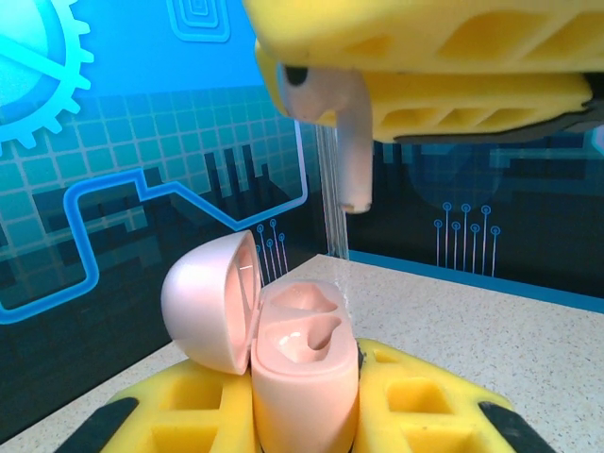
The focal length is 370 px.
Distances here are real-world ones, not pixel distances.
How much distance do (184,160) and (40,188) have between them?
0.697ft

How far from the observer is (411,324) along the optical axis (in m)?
0.592

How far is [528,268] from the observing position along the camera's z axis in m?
0.669

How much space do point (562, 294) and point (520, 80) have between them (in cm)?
71.5

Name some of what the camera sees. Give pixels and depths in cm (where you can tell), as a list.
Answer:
- open charging case (304, 362)
- pale pink earbud (340, 142): 6.4 cm

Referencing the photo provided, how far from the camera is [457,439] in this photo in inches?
2.18

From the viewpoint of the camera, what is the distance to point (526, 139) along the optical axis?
0.089 meters

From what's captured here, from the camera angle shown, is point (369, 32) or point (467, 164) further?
point (467, 164)

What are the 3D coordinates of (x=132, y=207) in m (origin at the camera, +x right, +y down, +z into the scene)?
(-0.258, -0.029, 0.557)

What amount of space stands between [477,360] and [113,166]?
57.9cm

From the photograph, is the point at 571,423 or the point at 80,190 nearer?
the point at 571,423

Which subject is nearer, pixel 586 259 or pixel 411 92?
pixel 411 92

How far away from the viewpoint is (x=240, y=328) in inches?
2.70

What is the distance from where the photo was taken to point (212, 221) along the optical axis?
670mm

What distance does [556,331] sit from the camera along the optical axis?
528 millimetres

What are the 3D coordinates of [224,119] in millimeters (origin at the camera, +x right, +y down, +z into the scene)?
(-141, -193, 664)

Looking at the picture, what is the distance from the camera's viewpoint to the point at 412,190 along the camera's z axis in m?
0.774
